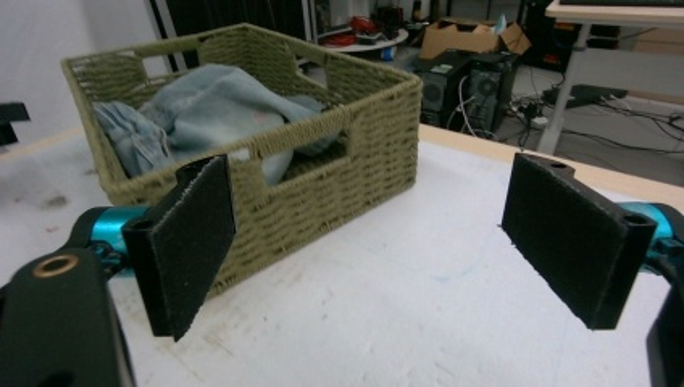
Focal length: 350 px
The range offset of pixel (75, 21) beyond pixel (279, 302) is 1024 mm.
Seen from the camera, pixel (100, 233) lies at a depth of 78 mm.
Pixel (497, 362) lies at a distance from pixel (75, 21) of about 1707 mm.
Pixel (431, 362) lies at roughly 231 mm from the camera.
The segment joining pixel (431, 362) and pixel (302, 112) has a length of 290 mm.
